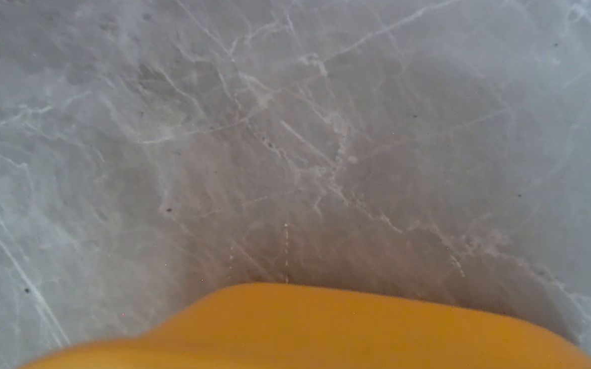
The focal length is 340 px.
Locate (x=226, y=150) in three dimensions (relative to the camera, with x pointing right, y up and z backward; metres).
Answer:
(-0.022, 0.010, -0.116)

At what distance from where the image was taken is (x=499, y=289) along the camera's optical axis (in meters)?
0.10

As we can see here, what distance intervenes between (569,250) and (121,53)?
0.507 feet

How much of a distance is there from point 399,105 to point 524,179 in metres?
0.04

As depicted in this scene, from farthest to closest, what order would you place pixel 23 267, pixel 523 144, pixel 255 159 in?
pixel 23 267 → pixel 255 159 → pixel 523 144

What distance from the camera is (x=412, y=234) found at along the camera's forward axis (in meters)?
0.10

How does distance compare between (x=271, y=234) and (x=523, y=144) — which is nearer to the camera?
(x=523, y=144)

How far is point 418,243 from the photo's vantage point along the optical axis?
0.10m

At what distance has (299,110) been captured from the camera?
0.11m

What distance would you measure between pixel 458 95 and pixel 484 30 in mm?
18

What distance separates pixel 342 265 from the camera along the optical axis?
0.354ft

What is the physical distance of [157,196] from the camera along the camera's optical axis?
12.3cm

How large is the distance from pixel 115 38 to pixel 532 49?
0.13 m

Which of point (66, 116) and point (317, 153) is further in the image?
point (66, 116)

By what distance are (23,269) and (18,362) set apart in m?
0.04

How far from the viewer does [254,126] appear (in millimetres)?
113

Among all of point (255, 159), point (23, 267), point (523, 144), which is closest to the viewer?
point (523, 144)

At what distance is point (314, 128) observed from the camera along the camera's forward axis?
10.8cm

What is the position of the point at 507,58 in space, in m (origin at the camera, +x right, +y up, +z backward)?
(0.061, 0.034, -0.092)

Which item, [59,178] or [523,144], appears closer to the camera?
[523,144]

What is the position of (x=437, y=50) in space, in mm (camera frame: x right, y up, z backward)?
(42, 37, -97)

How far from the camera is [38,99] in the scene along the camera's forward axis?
13.3 cm

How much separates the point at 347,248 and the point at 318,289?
1.6 centimetres
